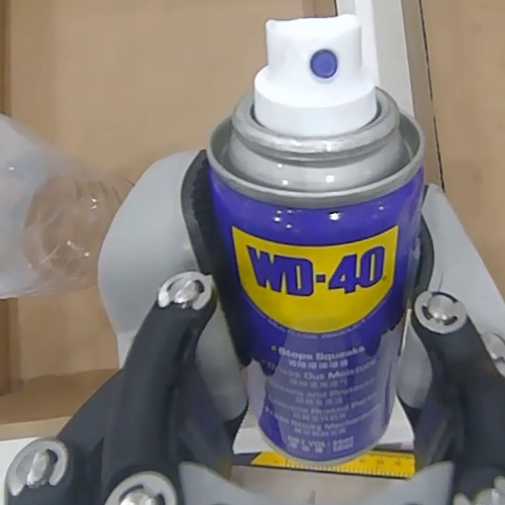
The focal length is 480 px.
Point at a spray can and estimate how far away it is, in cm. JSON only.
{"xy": [312, 203], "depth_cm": 8.8}
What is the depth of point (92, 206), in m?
0.200
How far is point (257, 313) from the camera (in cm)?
10.6
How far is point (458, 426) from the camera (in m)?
0.074
